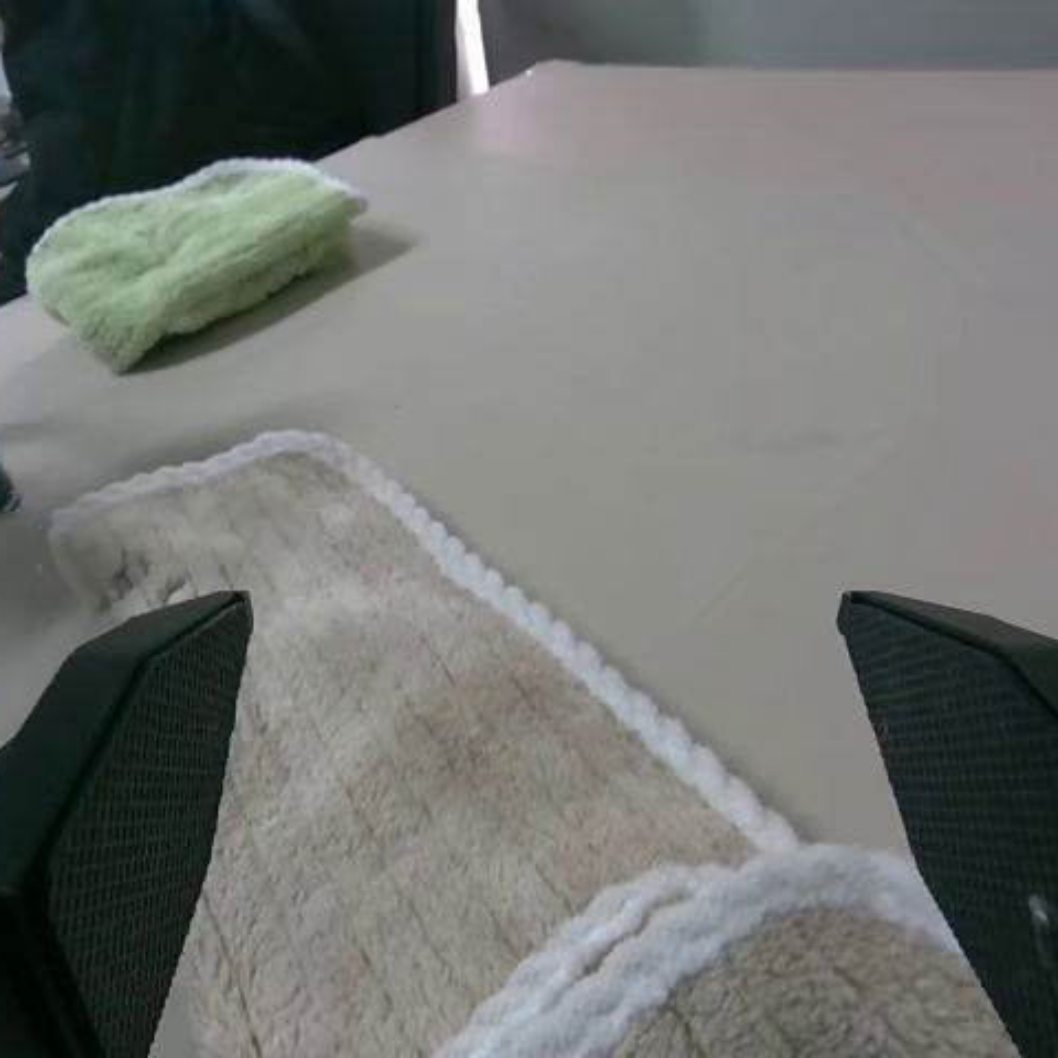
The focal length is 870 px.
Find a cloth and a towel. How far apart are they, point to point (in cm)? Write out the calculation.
Cloth: at (481, 854), depth: about 16.7 cm
Towel: at (135, 270), depth: about 44.1 cm
Difference in the image plane: about 25.7 cm
Depth difference = 44.1 - 16.7 = 27.4 cm
Total distance = sqrt(difference in the image plane^2 + depth difference^2) = sqrt(25.7^2 + 27.4^2) = 37.6 cm
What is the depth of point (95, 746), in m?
0.064
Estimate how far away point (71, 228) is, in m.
0.478
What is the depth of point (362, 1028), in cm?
14.6
